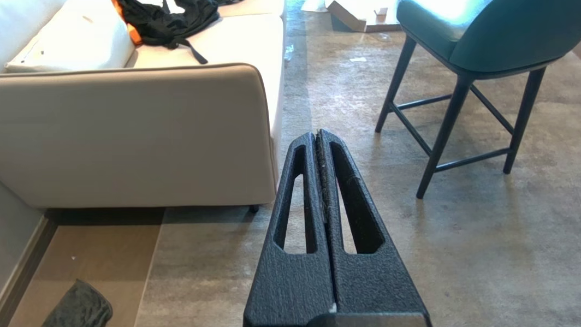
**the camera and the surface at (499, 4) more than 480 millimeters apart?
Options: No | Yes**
Yes

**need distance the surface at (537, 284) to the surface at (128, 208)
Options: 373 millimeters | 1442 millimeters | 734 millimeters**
1442 millimeters

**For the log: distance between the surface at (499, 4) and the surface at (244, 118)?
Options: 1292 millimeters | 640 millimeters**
640 millimeters

